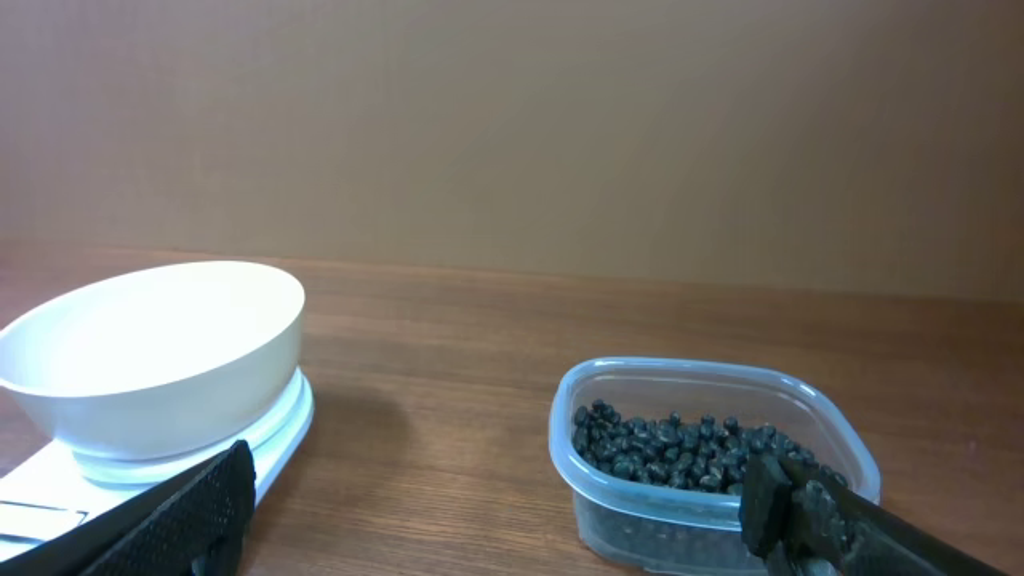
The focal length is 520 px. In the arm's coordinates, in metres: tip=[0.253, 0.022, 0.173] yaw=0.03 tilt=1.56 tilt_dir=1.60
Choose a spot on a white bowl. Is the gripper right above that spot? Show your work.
White bowl: pixel (151, 360)
Going straight down, the gripper lands: below the image
Offset right in the image ≈ -0.258 m
Offset up in the image ≈ 0.241 m
Image right, in the arm's axes = (cos(yaw), sin(yaw)) = (cos(0.03), sin(0.03)) = (1.000, 0.030)
Image up, in the arm's axes = (-sin(yaw), cos(yaw)) = (-0.030, 1.000)
Move = offset right × image right + offset up × image up = -0.258 × (1.000, 0.030) + 0.241 × (-0.030, 1.000) = (-0.265, 0.233) m
New position = tip + move = (0.253, 0.022) + (-0.265, 0.233) = (-0.012, 0.255) m
Length of the move = √((-0.265)² + 0.233²) = 0.353 m
Lined up (within 0.02 m)? 0.353 ≥ 0.02, so no
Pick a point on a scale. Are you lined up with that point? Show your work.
Scale: pixel (66, 485)
Going straight down, the gripper lands: below the image
Offset right in the image ≈ -0.255 m
Offset up in the image ≈ 0.148 m
Image right, in the arm's axes = (cos(yaw), sin(yaw)) = (cos(0.03), sin(0.03)) = (1.000, 0.030)
Image up, in the arm's axes = (-sin(yaw), cos(yaw)) = (-0.030, 1.000)
Move = offset right × image right + offset up × image up = -0.255 × (1.000, 0.030) + 0.148 × (-0.030, 1.000) = (-0.259, 0.140) m
New position = tip + move = (0.253, 0.022) + (-0.259, 0.140) = (-0.006, 0.162) m
Length of the move = √((-0.259)² + 0.140²) = 0.294 m
Lined up (within 0.02 m)? 0.294 ≥ 0.02, so no
